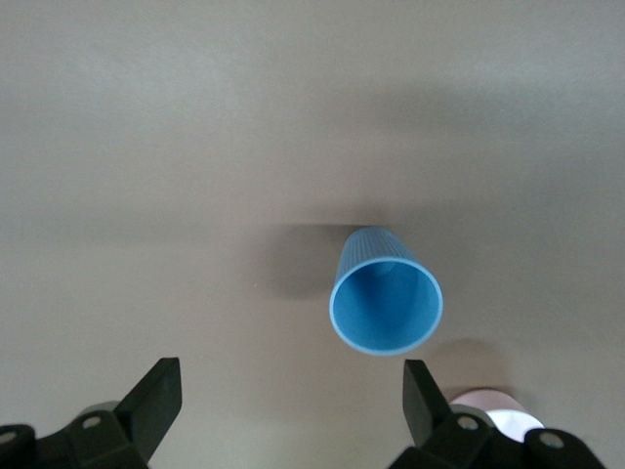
the point at 141,223 depth (from camera) (centimeters) ... 36.5
camera distance difference the point at 564,385 vs the point at 191,56 (centimeters) ... 12.7
the point at 480,447 camera depth (centimeters) ... 9.5
the point at 333,265 → the point at 241,422 length (centimeters) ... 23.7
the point at 480,447 → the point at 141,223 length (centimeters) ... 35.0
the point at 312,305 depth from viewpoint (centimeters) ... 39.9
